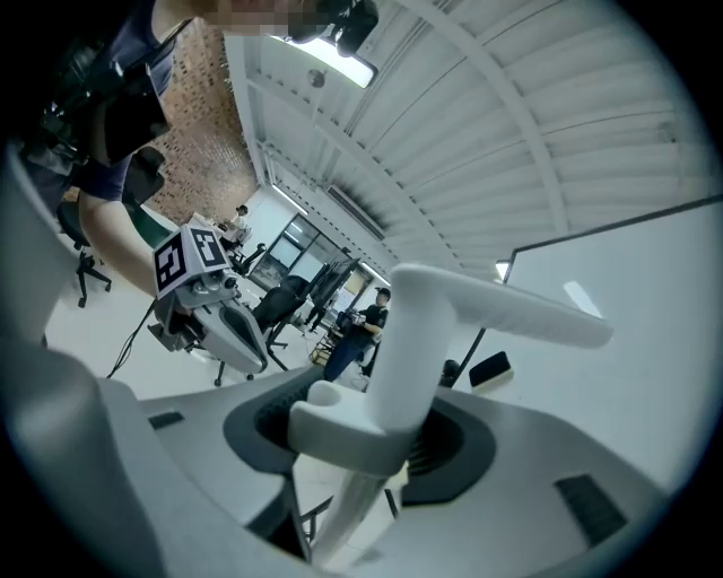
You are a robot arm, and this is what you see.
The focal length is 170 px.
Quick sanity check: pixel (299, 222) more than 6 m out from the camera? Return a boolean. false
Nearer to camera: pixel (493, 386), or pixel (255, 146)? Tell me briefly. Pixel (493, 386) is closer.
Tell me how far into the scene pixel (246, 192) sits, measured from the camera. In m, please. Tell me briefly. It's about 3.81 m away.
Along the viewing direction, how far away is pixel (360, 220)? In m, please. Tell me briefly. It's roughly 3.09 m from the lens.
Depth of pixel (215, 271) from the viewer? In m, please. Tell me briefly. It's 0.19 m away.
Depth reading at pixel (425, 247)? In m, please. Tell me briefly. It's about 3.13 m away.
